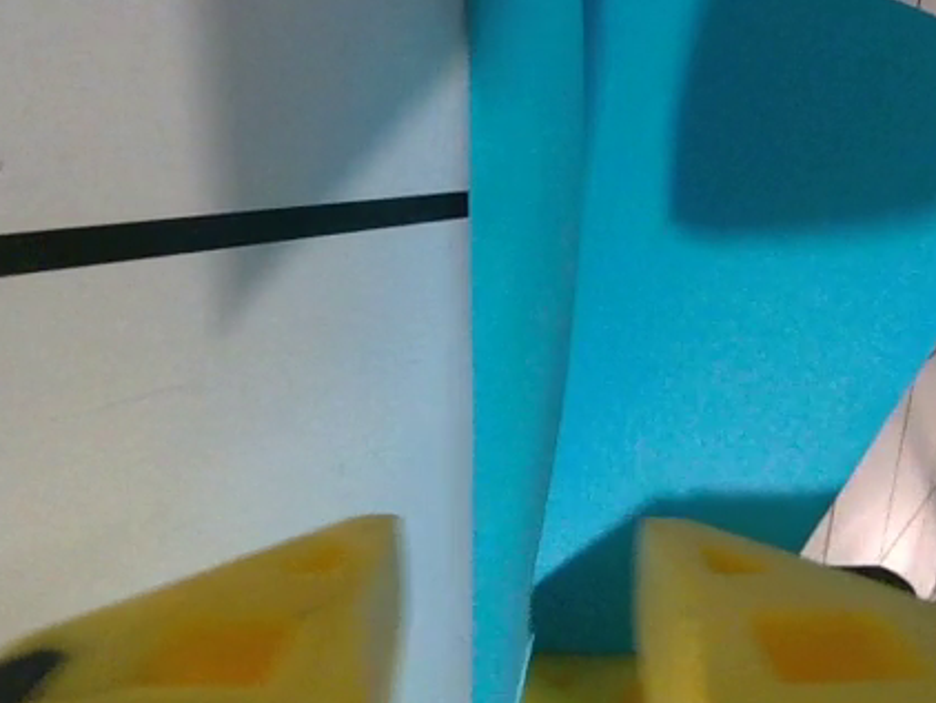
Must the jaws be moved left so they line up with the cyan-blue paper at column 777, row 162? No.
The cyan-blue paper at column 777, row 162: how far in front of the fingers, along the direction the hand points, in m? Looking down the gripper's axis, the fingertips are behind the cyan-blue paper at column 777, row 162 by 0.032 m.
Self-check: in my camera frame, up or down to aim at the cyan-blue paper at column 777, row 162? To point straight at the cyan-blue paper at column 777, row 162, the robot's hand shifts in its camera picture up.
